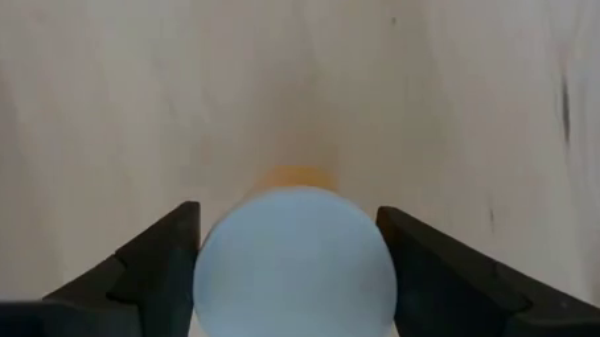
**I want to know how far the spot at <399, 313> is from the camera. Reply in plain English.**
90 millimeters from the camera.

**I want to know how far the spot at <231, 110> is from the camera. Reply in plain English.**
180 millimeters from the camera.

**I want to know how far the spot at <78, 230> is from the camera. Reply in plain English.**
187 millimeters from the camera.

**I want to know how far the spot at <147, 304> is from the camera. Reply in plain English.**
60 millimeters from the camera.

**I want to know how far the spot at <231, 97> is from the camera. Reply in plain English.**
179 millimeters from the camera.

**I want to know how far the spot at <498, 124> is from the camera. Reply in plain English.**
183 millimeters from the camera.

